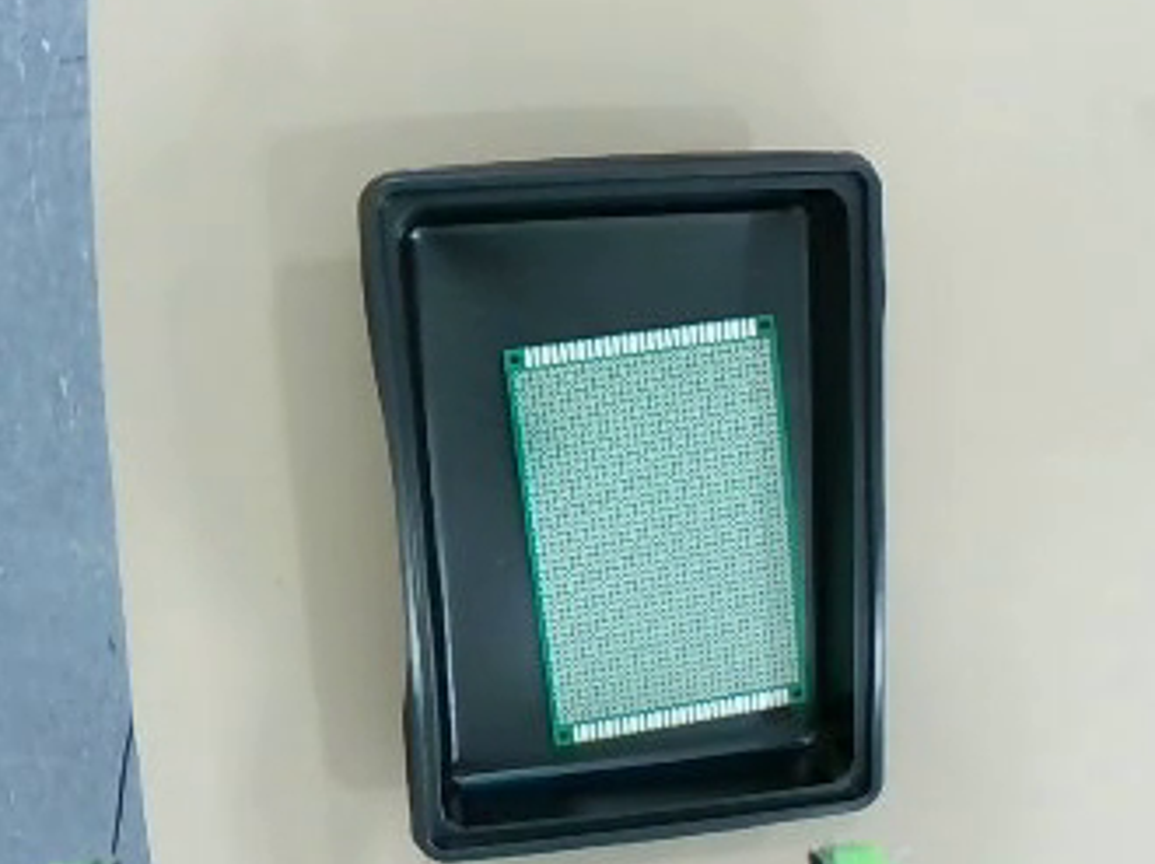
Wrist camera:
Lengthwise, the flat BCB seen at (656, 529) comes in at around 11.7cm.
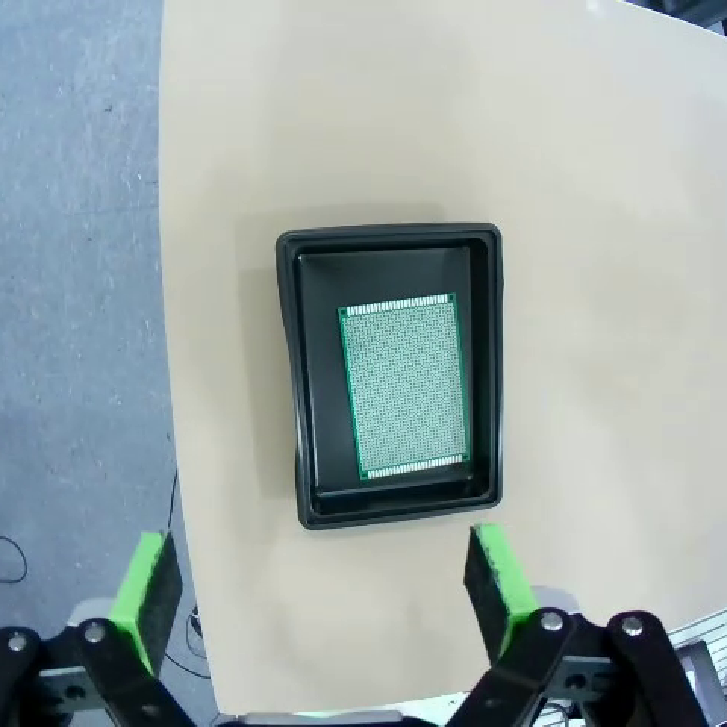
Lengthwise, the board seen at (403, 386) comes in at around 11.8cm.
